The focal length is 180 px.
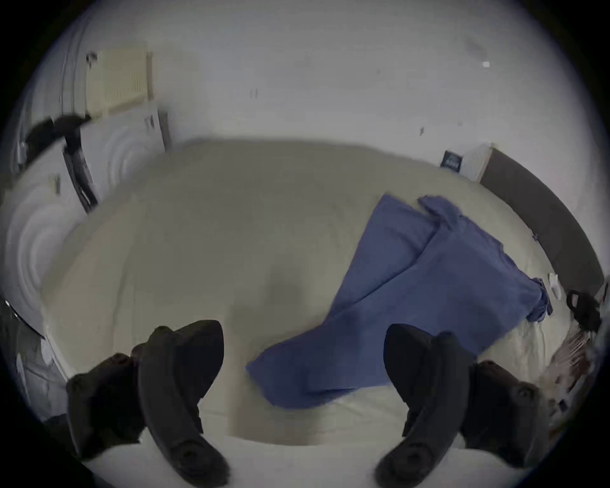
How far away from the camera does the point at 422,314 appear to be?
209 mm

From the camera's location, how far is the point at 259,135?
90.5cm

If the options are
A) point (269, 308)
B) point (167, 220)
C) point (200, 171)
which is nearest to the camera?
point (269, 308)

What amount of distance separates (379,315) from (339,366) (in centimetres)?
8.5

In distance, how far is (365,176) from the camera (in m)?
0.518

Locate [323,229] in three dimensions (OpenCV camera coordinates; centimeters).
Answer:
(3.1, -2.6, 31.5)

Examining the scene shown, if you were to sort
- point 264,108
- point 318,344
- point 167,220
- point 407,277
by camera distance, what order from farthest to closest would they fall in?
point 264,108, point 167,220, point 407,277, point 318,344

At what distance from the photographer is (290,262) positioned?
259 millimetres

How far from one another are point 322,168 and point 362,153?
35.4cm

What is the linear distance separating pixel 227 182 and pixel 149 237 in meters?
0.240

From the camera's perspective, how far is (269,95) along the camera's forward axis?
73.9 centimetres

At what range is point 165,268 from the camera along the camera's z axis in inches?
8.94

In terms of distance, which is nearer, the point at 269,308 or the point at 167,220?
the point at 269,308

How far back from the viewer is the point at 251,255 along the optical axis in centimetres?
26.2

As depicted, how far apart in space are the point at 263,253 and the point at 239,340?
13.2 cm

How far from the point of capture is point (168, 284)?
210 millimetres

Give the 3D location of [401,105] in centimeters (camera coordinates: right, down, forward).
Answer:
(53.3, -77.4, 71.2)

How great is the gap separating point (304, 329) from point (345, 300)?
6.6 centimetres

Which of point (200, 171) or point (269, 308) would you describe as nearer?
point (269, 308)

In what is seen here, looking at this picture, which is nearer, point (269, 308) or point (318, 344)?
point (318, 344)

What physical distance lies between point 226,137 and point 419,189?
106.0cm

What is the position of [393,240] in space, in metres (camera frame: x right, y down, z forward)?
(0.157, -0.007, 0.298)

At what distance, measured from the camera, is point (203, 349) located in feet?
0.216
